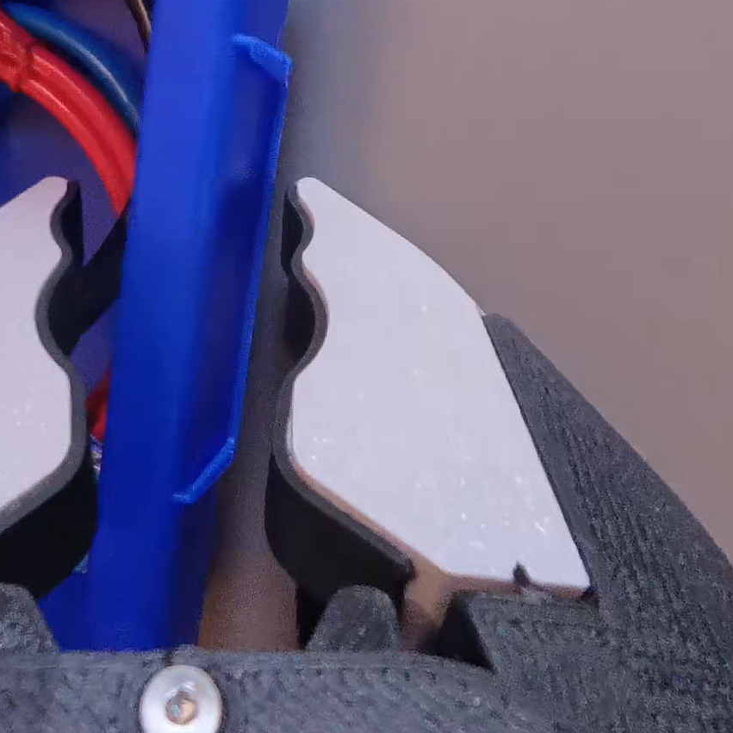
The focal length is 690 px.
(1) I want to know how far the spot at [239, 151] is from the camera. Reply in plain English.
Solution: The spot at [239, 151] lies at roughly 0.112 meters from the camera.
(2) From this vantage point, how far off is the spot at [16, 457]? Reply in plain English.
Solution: In camera coordinates, the spot at [16, 457] has a depth of 0.068 meters.
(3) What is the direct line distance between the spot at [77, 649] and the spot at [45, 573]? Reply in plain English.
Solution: The distance separating the spot at [77, 649] and the spot at [45, 573] is roughly 0.088 meters.
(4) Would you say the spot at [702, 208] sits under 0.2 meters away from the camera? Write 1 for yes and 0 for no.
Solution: 1
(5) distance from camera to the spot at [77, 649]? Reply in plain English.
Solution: The distance between the lens and the spot at [77, 649] is 0.147 meters.
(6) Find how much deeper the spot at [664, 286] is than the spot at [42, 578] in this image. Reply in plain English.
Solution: In this image, the spot at [664, 286] is behind the spot at [42, 578] by roughly 0.077 meters.
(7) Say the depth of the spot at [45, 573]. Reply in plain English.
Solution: Measured from the camera, the spot at [45, 573] is 0.071 meters away.
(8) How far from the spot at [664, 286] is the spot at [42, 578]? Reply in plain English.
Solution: The distance separating the spot at [42, 578] and the spot at [664, 286] is roughly 0.122 meters.
